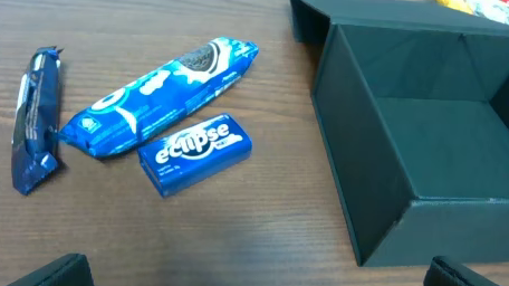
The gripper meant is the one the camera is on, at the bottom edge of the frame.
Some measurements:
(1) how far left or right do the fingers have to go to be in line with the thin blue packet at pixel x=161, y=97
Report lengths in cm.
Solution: Something like 7.2 centimeters left.
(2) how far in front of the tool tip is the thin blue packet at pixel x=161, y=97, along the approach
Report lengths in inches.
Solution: Roughly 7.7 inches ahead of the tips.
